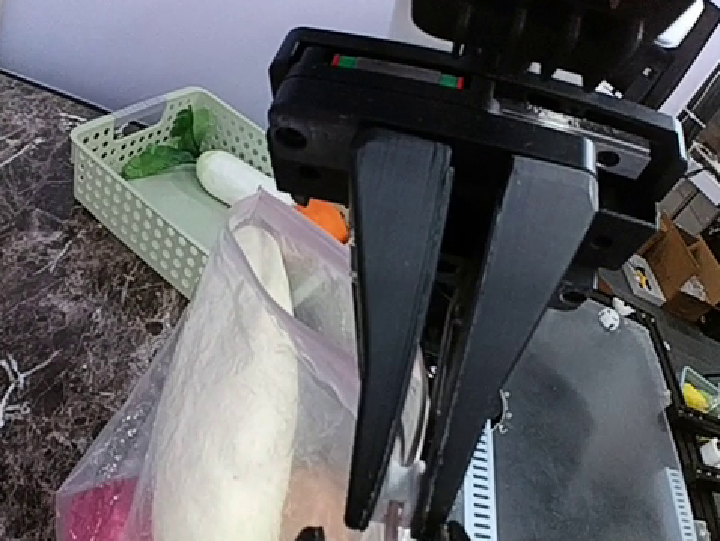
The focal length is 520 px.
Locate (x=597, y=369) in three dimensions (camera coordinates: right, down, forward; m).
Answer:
(0.355, 0.149, 0.710)

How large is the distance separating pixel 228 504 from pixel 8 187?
0.445m

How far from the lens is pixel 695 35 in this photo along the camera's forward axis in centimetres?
32.4

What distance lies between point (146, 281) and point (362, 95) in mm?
437

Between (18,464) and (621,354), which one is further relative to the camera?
(621,354)

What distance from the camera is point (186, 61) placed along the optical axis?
0.641 meters

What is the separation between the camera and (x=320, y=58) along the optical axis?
0.109 m

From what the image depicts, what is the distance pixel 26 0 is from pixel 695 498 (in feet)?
4.054

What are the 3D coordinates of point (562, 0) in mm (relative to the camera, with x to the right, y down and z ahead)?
(26, -34, 56)

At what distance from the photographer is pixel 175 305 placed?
0.481 meters

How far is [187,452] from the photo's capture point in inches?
10.04

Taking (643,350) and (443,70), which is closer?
(443,70)

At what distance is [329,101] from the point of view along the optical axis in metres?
0.104

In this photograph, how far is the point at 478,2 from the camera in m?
0.062

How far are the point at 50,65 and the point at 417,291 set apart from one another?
792 millimetres

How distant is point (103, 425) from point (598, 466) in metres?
0.560

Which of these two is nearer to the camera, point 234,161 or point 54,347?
point 54,347

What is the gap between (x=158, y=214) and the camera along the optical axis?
1.455ft

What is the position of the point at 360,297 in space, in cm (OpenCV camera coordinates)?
(0.0, 0.5, 9.7)

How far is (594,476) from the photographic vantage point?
1.825 ft

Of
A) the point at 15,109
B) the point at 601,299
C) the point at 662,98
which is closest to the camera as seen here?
the point at 662,98

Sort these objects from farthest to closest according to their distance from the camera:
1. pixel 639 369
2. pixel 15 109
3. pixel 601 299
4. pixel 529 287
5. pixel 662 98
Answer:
pixel 601 299 → pixel 639 369 → pixel 15 109 → pixel 662 98 → pixel 529 287

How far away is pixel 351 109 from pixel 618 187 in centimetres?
6.8
